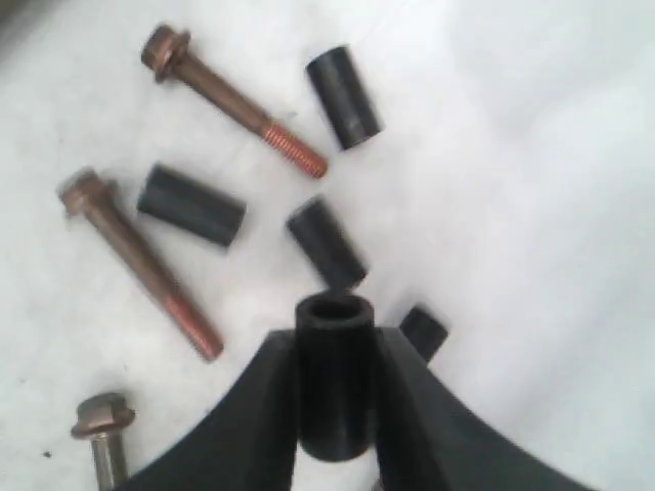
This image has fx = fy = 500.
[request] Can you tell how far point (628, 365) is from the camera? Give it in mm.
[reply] 221 mm
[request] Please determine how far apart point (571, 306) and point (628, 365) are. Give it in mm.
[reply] 41 mm
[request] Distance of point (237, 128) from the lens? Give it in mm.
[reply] 171 mm
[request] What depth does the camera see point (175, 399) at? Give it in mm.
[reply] 175 mm
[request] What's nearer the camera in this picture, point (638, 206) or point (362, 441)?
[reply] Point (362, 441)
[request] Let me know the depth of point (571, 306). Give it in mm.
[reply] 212 mm
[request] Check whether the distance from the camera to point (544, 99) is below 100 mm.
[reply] No
